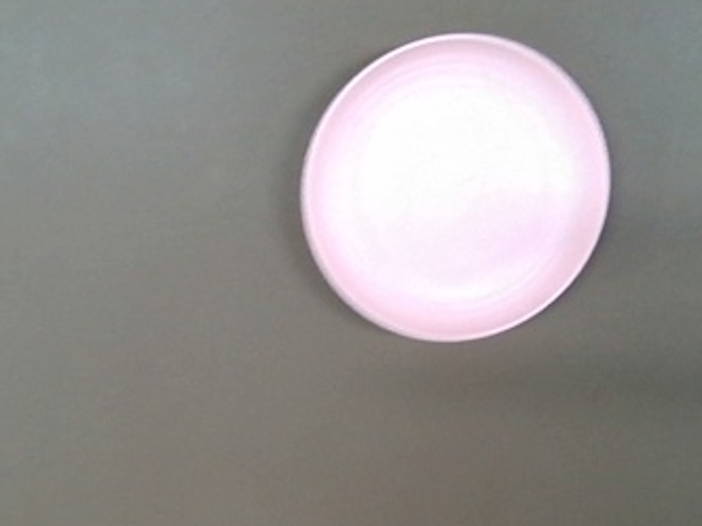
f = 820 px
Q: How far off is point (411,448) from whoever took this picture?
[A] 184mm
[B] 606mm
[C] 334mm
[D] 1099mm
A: B
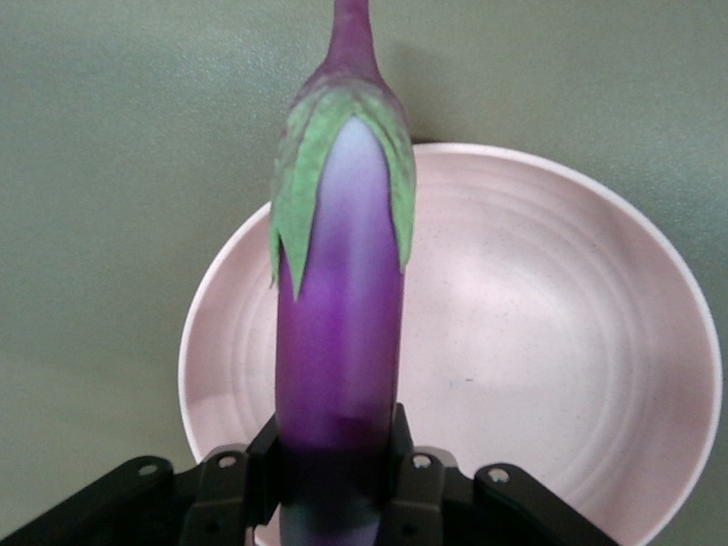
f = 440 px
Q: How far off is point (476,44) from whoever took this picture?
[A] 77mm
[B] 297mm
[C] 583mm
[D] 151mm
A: D
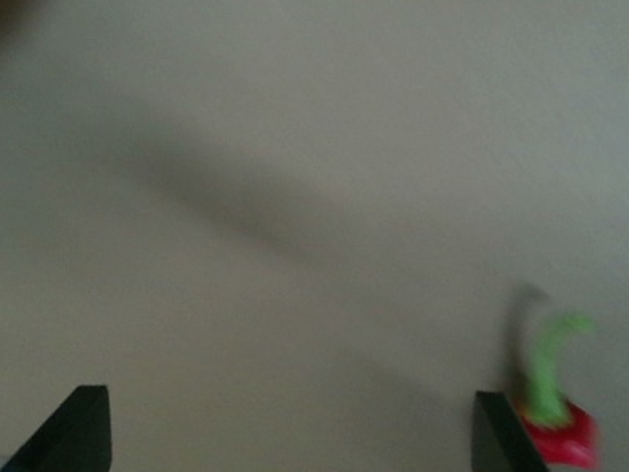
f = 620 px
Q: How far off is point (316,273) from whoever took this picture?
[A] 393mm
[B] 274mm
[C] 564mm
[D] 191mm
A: B
